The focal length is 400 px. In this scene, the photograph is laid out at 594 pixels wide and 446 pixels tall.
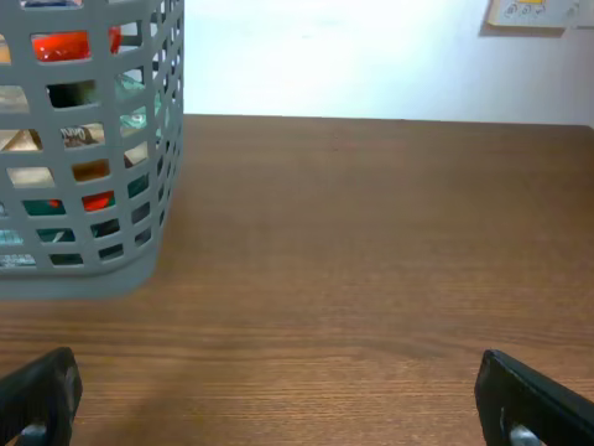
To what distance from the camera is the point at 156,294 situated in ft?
1.023

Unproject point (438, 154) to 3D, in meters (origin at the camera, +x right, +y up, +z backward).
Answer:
(0.189, 0.092, -0.545)

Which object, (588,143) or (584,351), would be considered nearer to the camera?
(584,351)

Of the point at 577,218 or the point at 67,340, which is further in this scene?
the point at 577,218

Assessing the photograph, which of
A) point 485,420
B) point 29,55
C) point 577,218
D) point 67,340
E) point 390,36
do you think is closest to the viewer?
point 485,420

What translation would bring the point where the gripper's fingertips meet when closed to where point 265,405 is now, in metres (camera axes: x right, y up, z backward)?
(-0.015, -0.079, -0.154)

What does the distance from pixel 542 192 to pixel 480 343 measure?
10.74 inches

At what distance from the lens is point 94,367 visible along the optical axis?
0.844 feet

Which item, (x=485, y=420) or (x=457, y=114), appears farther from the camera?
(x=457, y=114)

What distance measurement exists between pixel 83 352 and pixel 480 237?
1.192ft

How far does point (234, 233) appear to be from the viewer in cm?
37.9

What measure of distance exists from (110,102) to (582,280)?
0.405m

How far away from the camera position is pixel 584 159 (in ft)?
1.867

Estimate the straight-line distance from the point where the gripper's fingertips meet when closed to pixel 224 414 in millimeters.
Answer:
173

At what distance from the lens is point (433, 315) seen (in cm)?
32.0

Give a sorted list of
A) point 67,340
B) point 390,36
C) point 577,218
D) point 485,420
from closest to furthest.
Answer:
point 485,420, point 67,340, point 577,218, point 390,36

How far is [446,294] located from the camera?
340 mm

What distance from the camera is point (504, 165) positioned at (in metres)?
0.537

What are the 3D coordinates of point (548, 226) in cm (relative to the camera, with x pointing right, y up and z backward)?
(26.4, -0.3, -43.1)

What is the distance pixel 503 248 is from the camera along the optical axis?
396 mm

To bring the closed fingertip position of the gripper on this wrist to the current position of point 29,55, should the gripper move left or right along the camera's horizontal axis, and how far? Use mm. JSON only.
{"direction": "left", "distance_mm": 120}

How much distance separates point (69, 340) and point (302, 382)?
6.43 inches

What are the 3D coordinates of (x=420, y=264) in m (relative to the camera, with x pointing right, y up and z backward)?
(0.110, -0.037, -0.365)

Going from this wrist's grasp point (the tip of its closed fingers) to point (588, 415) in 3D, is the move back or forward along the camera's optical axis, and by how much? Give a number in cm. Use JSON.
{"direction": "back", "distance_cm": 2.9}

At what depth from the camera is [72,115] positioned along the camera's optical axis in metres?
0.202

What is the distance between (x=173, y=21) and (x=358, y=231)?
0.243 meters

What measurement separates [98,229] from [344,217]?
0.771 feet
